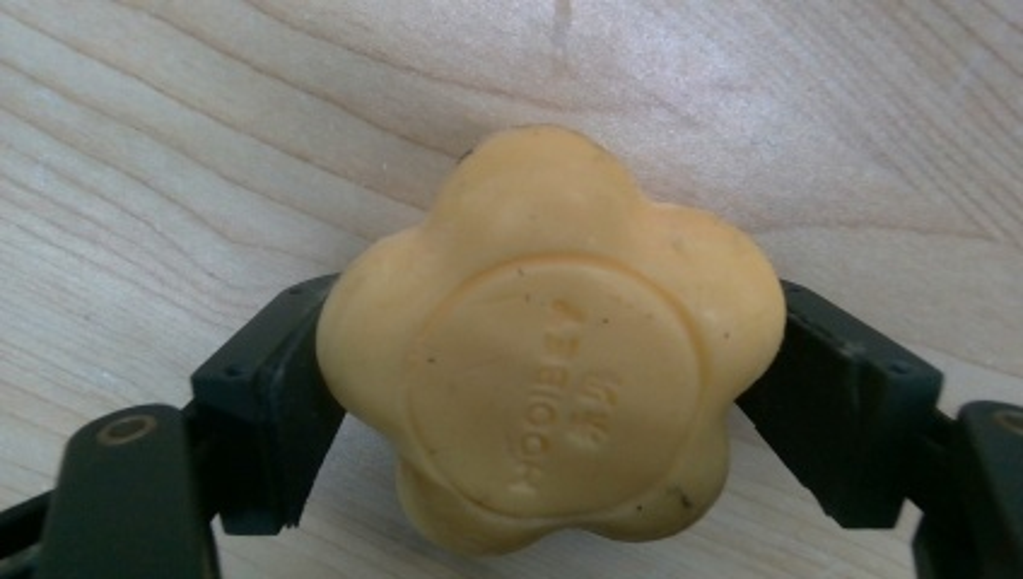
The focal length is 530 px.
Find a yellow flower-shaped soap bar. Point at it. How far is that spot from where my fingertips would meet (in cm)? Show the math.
Where the fingertips would meet: at (552, 319), depth ≈ 11.2 cm
Yellow flower-shaped soap bar: at (548, 338), depth ≈ 5.8 cm
Ahead = object depth - fingertip depth = 5.8 - 11.2 = -5.4 cm
Right of the fingertips ≈ -0.5 cm
Down from the fingertips ≈ -0.1 cm
Total distance = sqrt(ahead^2 + right^2 + down^2) = sqrt((-5.4)^2 + (-0.5)^2 + (-0.1)^2) = 5.4 cm
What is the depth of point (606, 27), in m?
0.087
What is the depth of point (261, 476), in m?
0.063
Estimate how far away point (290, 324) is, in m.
0.071
